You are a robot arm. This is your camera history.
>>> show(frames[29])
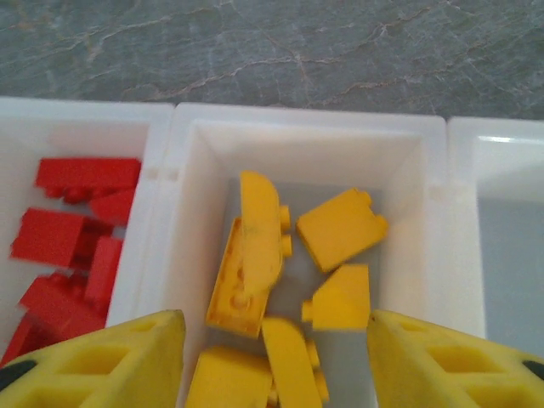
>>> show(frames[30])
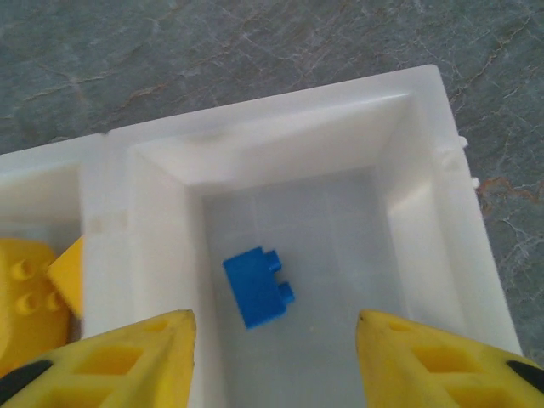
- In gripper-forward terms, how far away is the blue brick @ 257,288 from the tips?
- 0.049 metres
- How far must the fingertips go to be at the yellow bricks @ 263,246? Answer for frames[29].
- 0.072 metres
